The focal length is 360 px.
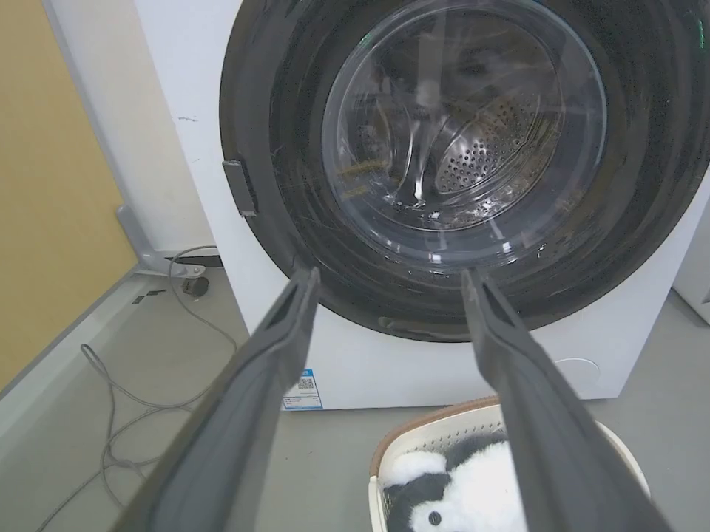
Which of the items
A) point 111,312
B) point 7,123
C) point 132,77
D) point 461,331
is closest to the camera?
point 461,331

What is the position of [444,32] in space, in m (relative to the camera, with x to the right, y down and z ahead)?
(0.084, -0.226, 0.330)

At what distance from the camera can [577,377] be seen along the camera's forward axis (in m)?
0.548

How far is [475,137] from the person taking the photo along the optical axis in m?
0.402

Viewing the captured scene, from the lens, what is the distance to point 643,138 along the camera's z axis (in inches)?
12.40

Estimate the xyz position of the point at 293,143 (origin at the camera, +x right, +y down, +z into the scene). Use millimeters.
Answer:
(-63, -126, 376)

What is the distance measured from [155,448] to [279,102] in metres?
0.639

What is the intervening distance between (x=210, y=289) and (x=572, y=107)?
98.5cm

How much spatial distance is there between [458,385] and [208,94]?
1.728ft

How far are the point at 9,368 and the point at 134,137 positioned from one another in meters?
0.568

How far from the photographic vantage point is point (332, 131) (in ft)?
1.283

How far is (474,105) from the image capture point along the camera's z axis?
0.380 m

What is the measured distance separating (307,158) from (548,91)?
26.7cm

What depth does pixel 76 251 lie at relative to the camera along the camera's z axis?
2.927 ft

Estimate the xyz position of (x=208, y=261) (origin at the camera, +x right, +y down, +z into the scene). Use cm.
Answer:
(-43.1, -1.2, 112.2)

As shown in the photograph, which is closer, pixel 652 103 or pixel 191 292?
pixel 652 103

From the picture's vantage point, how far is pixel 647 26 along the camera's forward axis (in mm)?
264

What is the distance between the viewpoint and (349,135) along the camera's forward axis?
15.71 inches

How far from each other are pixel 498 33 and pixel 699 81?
0.607 feet

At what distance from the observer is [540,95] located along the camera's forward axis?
0.359 m

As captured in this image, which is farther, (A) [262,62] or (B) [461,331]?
(B) [461,331]

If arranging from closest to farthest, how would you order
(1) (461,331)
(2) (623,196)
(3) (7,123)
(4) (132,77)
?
(2) (623,196) → (1) (461,331) → (3) (7,123) → (4) (132,77)

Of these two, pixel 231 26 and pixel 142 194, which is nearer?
pixel 231 26
